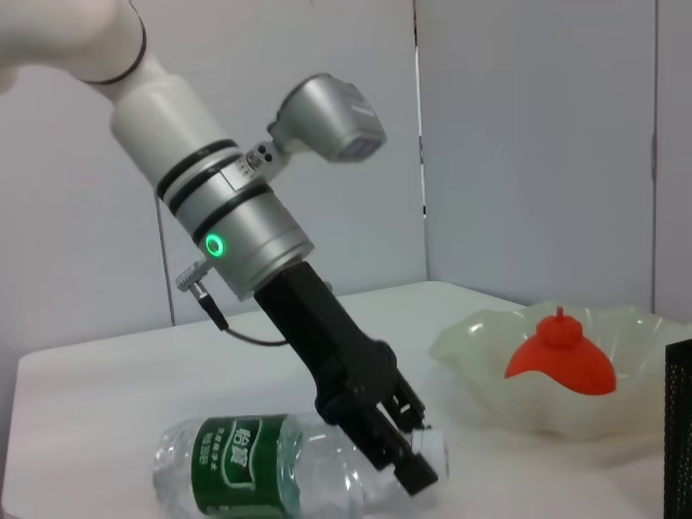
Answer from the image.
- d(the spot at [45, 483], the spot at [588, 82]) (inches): 25.4
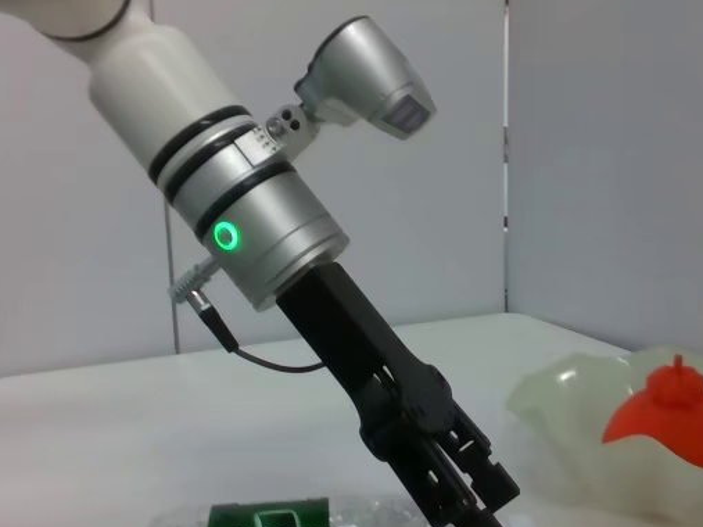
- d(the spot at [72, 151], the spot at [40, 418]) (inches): 10.4
